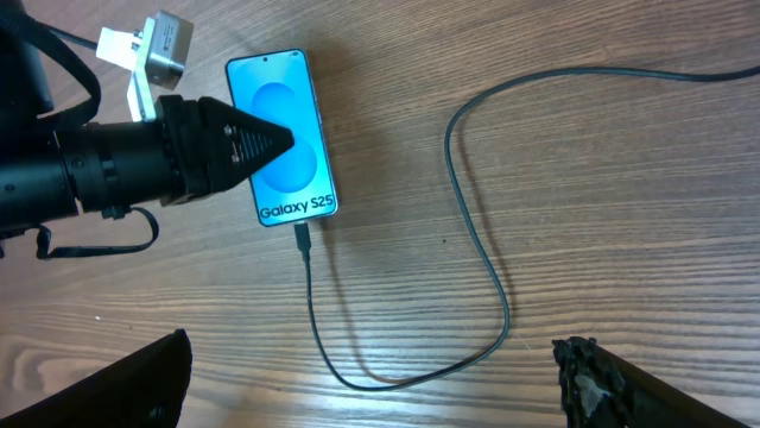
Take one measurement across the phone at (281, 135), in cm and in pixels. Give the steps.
Physical span ≈ 13.8 cm
Endpoints: (264, 55), (300, 219)
Apparent span = √((300 − 264)² + (219 − 55)²) = 168 px
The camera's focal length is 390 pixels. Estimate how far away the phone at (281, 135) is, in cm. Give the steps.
Depth = focal length × physical span ÷ apparent span = 390 × 13.8 ÷ 168 = 32.0 cm
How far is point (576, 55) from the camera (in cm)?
25.7
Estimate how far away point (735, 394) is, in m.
0.247
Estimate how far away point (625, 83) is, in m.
0.248
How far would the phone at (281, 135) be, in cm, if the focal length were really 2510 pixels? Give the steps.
Depth = focal length × physical span ÷ apparent span = 2510 × 13.8 ÷ 168 = 206.2 cm
